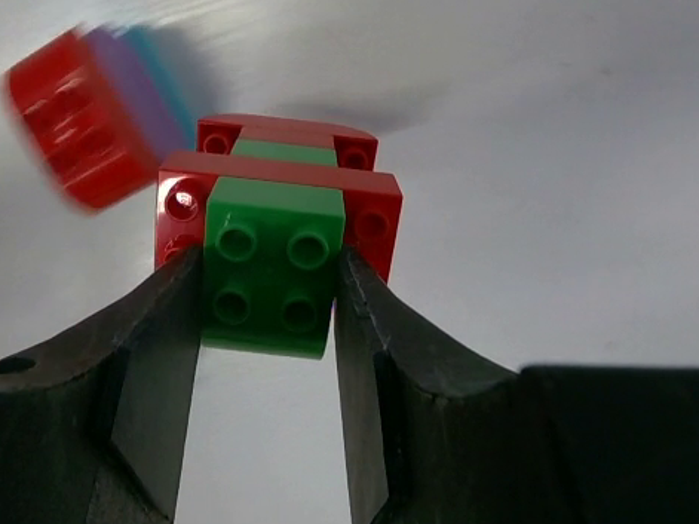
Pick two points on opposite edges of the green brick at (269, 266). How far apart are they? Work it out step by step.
Real size ≈ 4.1 cm
Edge pixels: (260, 350), (279, 183)
Apparent size = √((279 − 260)² + (350 − 183)²) = 168 px
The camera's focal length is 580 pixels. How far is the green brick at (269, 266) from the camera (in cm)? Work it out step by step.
Depth = focal length × real size ÷ apparent size = 580 × 4.1 ÷ 168 = 14.2 cm
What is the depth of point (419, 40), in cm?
24.9
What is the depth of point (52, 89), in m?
0.195
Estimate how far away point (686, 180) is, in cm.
25.2
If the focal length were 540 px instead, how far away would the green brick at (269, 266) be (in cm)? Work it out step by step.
Depth = focal length × real size ÷ apparent size = 540 × 4.1 ÷ 168 = 13.2 cm
